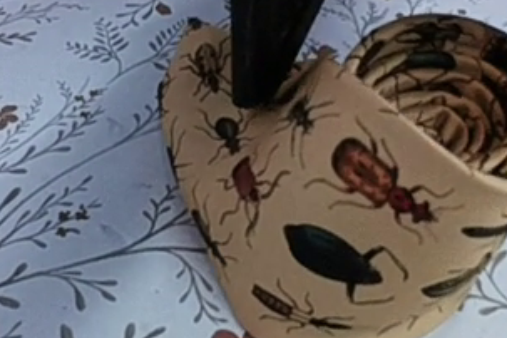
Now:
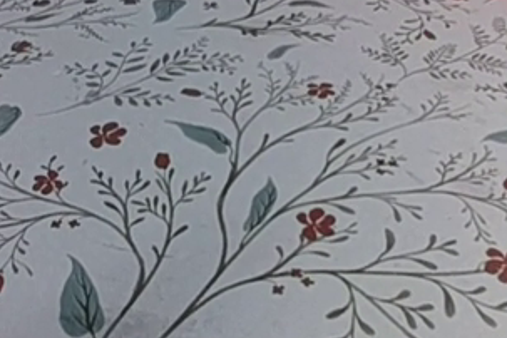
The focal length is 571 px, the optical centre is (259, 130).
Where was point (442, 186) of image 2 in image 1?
[150, 240]
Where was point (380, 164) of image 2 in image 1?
[63, 220]
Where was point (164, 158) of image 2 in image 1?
out of view
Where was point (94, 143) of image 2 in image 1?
out of view
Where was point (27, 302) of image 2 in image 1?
out of view
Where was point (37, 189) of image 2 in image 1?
out of view
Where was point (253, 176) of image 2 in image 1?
out of view
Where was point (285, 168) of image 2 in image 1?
out of view
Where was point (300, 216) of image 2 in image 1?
out of view
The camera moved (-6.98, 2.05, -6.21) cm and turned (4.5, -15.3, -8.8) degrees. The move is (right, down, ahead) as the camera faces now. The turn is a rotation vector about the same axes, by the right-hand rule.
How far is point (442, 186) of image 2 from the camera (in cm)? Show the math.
Same point in image 1: (150, 240)
Lens distortion: too large to triangulate
Depth by eye: about 22.9 cm
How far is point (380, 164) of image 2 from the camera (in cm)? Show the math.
Same point in image 1: (63, 220)
Lens distortion: too large to triangulate
Depth by eye: about 23.6 cm
